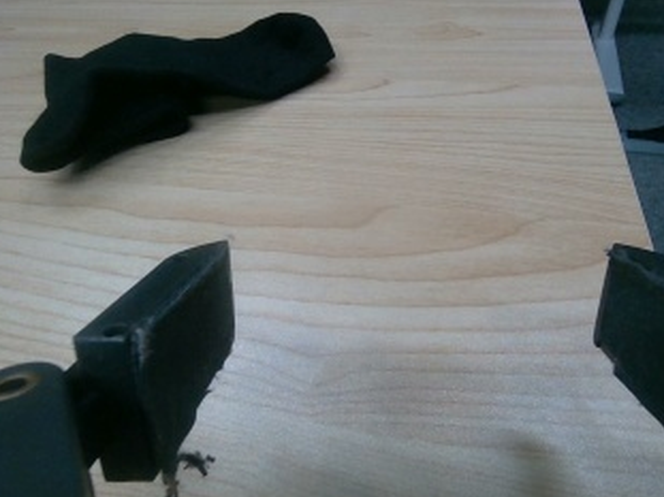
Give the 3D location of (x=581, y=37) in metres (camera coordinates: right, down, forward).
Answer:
(0.144, -0.122, 0.255)

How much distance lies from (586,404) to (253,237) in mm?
120

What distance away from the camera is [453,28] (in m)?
0.28

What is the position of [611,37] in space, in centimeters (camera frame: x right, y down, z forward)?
(78.4, -59.3, 123.2)

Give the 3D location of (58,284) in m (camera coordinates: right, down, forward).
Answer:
(-0.095, 0.013, 0.170)

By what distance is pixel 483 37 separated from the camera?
26.6 centimetres

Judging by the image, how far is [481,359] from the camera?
0.422 feet

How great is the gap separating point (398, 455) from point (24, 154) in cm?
19.0

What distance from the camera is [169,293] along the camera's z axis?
0.250 feet

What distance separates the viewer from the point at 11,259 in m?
0.18

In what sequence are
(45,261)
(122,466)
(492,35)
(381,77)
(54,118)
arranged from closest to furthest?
(122,466)
(45,261)
(54,118)
(381,77)
(492,35)

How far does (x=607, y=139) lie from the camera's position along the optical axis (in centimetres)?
18.8

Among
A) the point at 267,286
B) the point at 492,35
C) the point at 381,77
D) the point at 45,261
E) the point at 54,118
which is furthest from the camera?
the point at 492,35

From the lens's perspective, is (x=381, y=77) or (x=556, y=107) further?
(x=381, y=77)

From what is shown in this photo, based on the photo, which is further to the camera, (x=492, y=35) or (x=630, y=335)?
(x=492, y=35)

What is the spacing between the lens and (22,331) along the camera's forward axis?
15.8 centimetres

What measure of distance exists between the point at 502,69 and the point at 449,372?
17.9 cm

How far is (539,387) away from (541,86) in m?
0.16

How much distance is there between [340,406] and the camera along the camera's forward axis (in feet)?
0.41

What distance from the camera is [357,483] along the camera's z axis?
0.11 metres

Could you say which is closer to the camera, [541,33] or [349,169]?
[349,169]

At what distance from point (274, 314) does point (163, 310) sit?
0.08 m

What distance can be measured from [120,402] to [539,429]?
98 millimetres
